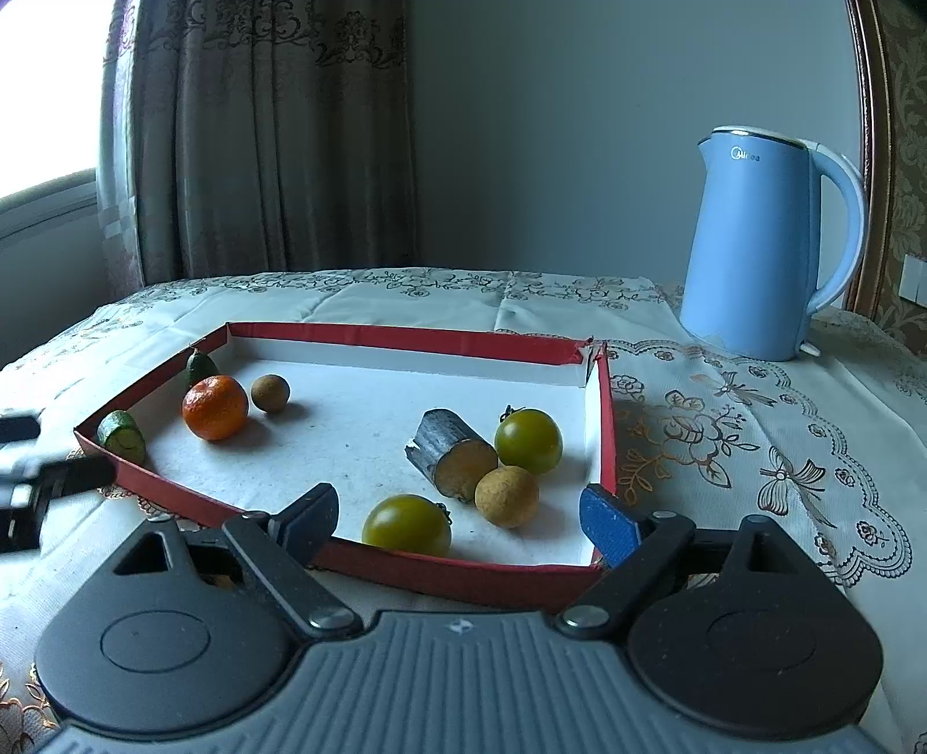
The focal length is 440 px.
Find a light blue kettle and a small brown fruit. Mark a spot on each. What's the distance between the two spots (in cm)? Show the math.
Light blue kettle: at (751, 297), depth ≈ 35.0 cm
Small brown fruit: at (507, 493), depth ≈ 18.4 cm
Offset across the image ≈ 29.8 cm
Depth offset = 35.0 - 18.4 = 16.6 cm
Total distance = sqrt(offset across the image^2 + depth offset^2) = sqrt(29.8^2 + 16.6^2) = 34.1 cm
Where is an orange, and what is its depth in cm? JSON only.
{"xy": [217, 401], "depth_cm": 24.2}
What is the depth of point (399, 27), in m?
1.013
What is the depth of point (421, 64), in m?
1.072
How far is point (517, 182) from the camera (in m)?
1.108
